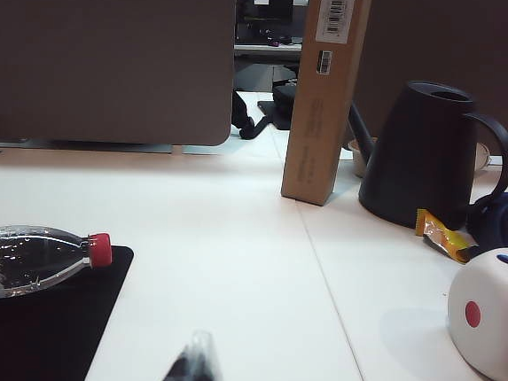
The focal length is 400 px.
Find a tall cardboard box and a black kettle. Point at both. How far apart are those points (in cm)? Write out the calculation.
Tall cardboard box: pixel (324, 91), depth ≈ 53.3 cm
Black kettle: pixel (419, 153), depth ≈ 51.6 cm
Gap in the image plane ≈ 14.5 cm
Depth gap = 53.3 - 51.6 = 1.7 cm
Straight-line distance = sqrt(gap in the image plane^2 + depth gap^2) = sqrt(14.5^2 + 1.7^2) = 14.6 cm
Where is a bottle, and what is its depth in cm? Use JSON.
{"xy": [35, 260], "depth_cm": 35.6}
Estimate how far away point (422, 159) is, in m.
0.52
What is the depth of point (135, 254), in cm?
45.1
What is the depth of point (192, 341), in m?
0.34
